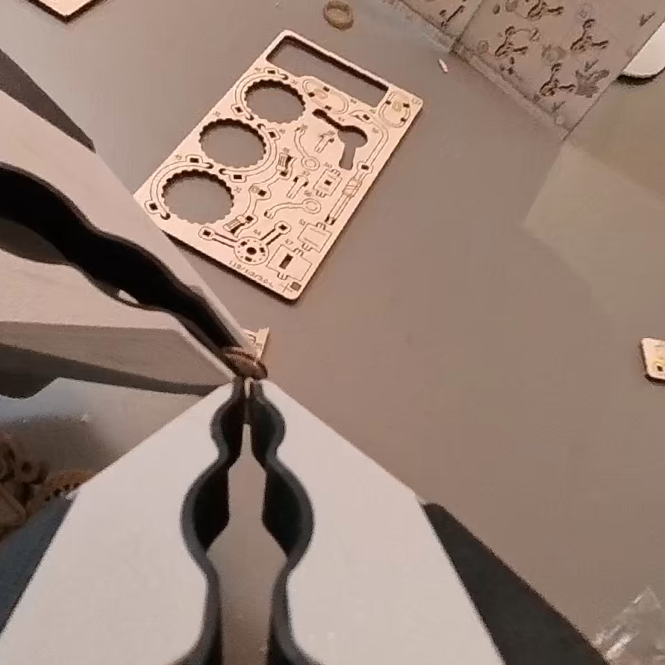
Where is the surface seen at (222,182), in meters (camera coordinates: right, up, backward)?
(-0.056, 0.069, -0.304)

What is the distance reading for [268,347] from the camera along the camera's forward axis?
26.1cm

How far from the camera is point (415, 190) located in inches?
13.32

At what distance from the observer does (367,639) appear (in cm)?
6.8

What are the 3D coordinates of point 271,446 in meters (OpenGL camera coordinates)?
(-0.013, -0.023, -0.116)

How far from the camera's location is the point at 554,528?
0.816 ft

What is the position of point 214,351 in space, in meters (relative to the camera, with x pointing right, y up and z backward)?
(-0.030, -0.006, -0.148)

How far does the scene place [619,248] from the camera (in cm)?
35.3

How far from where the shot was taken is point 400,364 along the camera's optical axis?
0.274 metres

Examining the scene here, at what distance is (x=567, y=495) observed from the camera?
0.849 ft

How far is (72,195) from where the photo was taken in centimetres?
14.2

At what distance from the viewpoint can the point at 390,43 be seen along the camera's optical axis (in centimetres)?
40.2

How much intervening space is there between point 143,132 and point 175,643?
0.292 meters
